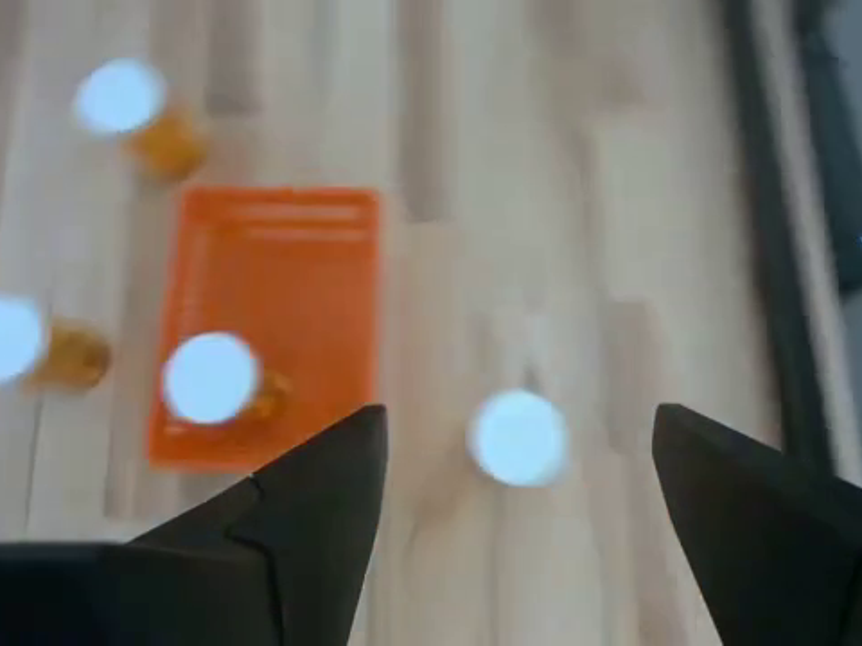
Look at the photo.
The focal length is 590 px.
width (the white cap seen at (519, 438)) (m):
0.046
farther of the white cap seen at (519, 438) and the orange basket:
orange basket
